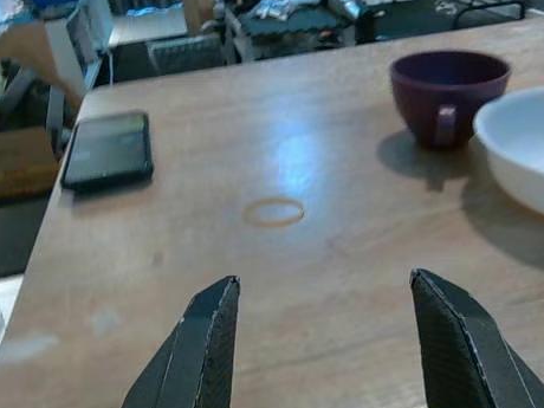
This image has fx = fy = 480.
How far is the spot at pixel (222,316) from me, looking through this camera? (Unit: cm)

9.3 centimetres

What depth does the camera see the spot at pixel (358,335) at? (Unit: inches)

9.9 inches

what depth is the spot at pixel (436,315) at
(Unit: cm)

8.8 centimetres

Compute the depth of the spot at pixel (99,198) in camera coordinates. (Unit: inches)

16.0 inches

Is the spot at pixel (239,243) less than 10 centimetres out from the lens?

nope

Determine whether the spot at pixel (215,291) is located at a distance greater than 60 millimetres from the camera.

yep

